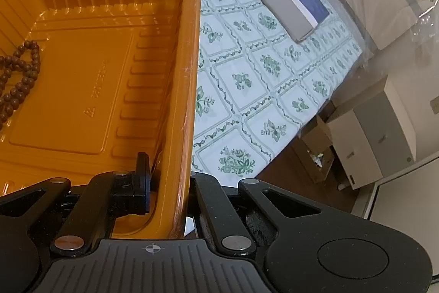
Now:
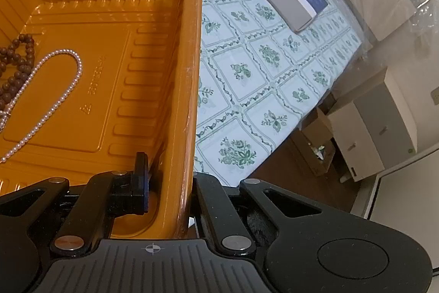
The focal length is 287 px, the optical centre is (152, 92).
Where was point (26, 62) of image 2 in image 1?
[32, 67]
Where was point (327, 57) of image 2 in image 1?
[328, 66]
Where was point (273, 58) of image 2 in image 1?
[274, 68]
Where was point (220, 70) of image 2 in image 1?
[222, 80]
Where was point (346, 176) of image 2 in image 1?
[344, 183]
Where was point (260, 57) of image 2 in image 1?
[262, 67]
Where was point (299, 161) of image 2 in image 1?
[297, 168]
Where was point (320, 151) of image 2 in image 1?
[319, 158]
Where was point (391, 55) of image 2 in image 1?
[392, 64]
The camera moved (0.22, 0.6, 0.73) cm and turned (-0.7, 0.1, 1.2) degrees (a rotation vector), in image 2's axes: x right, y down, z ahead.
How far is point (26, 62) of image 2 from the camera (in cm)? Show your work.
Match in image 1: (32, 67)
Lens distortion: too large to triangulate
Depth: about 23.7 cm
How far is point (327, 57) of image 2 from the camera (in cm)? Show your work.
Match in image 1: (328, 66)
Lens distortion: too large to triangulate
Depth: about 60.1 cm
